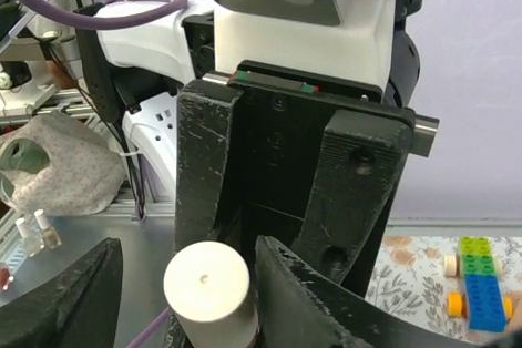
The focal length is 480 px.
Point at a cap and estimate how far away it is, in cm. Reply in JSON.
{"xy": [207, 287], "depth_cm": 12.6}
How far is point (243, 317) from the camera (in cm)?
12.9
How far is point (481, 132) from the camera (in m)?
0.65
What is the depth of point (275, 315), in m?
0.11
